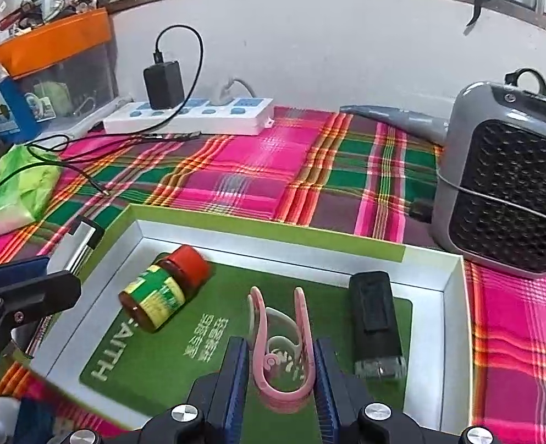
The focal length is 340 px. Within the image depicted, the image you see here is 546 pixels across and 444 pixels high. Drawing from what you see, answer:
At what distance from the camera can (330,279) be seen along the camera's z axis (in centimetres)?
22.0

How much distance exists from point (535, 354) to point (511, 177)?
0.384 feet

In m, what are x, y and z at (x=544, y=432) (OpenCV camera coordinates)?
(0.159, 0.115, 0.118)

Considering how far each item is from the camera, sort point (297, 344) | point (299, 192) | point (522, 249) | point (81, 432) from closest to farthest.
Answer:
point (81, 432), point (297, 344), point (522, 249), point (299, 192)

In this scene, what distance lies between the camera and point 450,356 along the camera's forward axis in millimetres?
161

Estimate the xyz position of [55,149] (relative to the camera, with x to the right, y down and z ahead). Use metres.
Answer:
(-0.359, -0.132, 0.472)

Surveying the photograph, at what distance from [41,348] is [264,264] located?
16.2 centimetres

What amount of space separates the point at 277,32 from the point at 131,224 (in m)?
0.450

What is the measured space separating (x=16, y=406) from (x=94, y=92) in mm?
634

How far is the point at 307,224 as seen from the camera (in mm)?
273

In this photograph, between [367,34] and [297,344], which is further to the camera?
[367,34]

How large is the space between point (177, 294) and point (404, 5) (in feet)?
1.762

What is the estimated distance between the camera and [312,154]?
14.38 inches

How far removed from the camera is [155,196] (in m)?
0.315

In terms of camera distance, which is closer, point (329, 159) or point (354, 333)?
point (354, 333)

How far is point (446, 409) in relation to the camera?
0.140 m

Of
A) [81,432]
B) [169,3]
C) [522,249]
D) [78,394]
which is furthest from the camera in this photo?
[169,3]

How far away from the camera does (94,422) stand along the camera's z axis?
0.148 meters

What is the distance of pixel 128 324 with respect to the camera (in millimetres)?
200

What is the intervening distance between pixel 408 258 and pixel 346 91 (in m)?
0.444

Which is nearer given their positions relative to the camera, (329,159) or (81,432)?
(81,432)

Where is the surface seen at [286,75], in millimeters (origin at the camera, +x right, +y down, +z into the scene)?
(24, -266, 573)

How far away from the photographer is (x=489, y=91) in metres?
0.165
